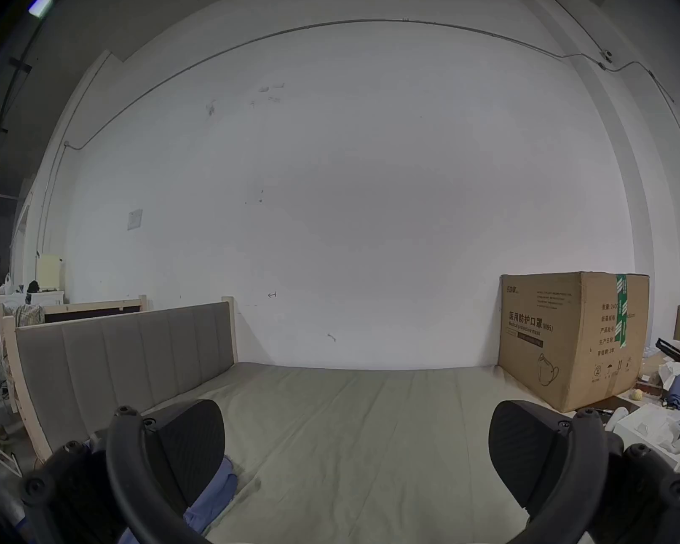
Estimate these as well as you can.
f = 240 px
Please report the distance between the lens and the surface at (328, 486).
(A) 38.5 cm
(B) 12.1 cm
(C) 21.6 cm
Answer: A
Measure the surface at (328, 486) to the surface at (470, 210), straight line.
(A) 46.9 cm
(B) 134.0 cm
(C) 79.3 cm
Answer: B
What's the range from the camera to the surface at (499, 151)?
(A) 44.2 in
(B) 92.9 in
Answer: A
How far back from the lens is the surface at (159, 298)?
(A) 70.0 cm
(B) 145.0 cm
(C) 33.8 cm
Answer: B
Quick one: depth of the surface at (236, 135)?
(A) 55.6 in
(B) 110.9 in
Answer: A
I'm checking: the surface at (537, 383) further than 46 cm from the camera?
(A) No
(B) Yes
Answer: B
